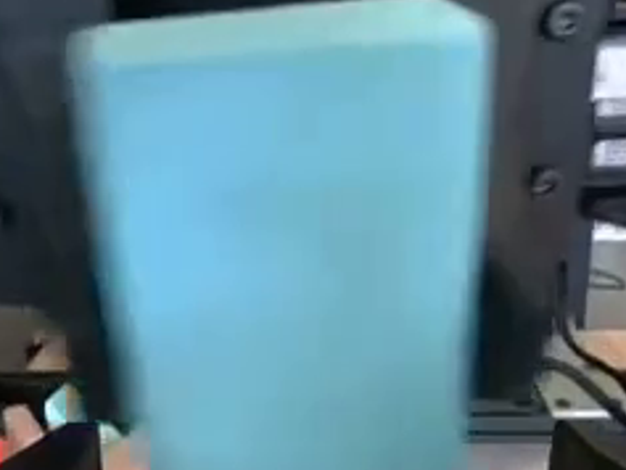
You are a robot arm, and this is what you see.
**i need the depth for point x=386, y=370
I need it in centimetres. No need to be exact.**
8 centimetres.

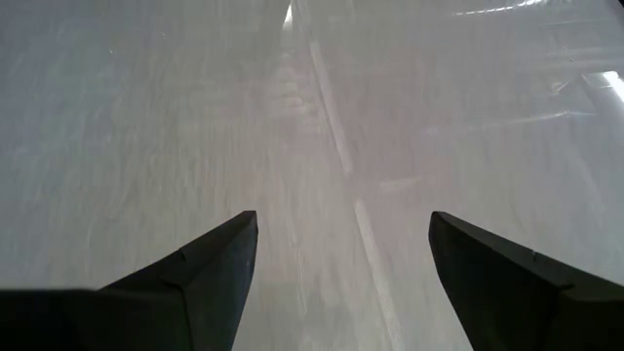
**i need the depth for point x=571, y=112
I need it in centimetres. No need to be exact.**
33 centimetres.

